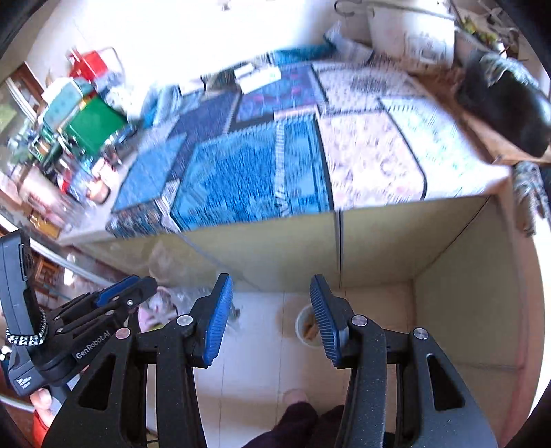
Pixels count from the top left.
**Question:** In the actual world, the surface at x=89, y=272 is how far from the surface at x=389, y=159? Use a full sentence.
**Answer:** The Euclidean distance from the surface at x=89, y=272 to the surface at x=389, y=159 measures 121.1 centimeters.

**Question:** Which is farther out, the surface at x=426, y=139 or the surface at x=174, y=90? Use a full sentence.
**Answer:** Of the surface at x=426, y=139 and the surface at x=174, y=90, the one sitting further away is the surface at x=174, y=90.

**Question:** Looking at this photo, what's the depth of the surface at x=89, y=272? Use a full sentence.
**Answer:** From the look of it, the surface at x=89, y=272 is 75.1 centimeters from the camera.

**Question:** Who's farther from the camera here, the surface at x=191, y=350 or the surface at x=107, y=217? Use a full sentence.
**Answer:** In terms of distance to the camera, between the surface at x=191, y=350 and the surface at x=107, y=217 the larger belongs to the surface at x=107, y=217.

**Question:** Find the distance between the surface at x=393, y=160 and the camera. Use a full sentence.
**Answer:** In camera coordinates, the surface at x=393, y=160 has a depth of 24.3 centimeters.

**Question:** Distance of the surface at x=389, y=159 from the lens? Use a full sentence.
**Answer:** The estimated depth of the surface at x=389, y=159 from the camera is 24.5 centimeters.

